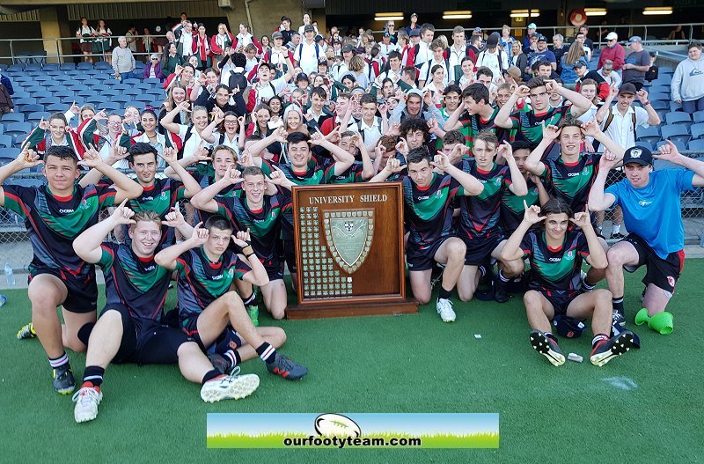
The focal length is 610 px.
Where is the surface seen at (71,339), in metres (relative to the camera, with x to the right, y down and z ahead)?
(-2.03, 0.78, 4.43)

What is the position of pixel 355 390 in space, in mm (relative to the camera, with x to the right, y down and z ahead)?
(20, 1010, 3891)

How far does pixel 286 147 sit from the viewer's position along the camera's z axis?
6.12 meters

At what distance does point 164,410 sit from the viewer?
12.1ft

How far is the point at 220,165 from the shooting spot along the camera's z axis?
5.12 meters

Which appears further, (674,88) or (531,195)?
(674,88)

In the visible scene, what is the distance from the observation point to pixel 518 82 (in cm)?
805

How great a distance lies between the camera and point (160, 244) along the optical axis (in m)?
4.46

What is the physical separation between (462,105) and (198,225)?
125 inches

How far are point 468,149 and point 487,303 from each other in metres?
1.47

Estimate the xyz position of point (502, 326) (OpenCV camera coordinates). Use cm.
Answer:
(119, 75, 484)

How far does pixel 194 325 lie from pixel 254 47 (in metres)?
6.96

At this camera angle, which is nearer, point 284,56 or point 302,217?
point 302,217

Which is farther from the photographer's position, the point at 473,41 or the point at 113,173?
the point at 473,41

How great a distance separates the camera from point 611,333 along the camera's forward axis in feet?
14.3

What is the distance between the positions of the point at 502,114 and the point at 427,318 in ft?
7.01

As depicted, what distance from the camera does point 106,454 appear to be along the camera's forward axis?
3.27 metres

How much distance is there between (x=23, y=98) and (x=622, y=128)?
37.0 feet

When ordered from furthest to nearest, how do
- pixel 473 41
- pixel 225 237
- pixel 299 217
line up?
pixel 473 41 > pixel 299 217 > pixel 225 237

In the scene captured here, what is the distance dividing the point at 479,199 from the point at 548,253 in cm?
88

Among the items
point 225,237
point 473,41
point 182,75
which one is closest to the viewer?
point 225,237

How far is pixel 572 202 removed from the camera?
5.38m

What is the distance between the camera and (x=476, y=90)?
5.93 metres
